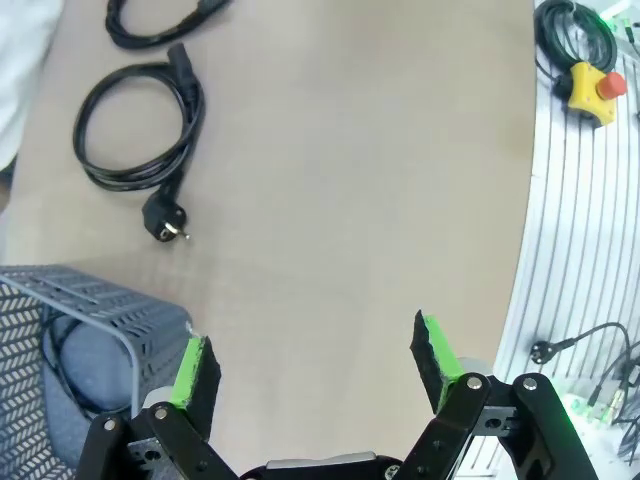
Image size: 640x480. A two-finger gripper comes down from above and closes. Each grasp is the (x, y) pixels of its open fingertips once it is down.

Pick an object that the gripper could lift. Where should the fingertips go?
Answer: [[555, 327], [559, 355]]

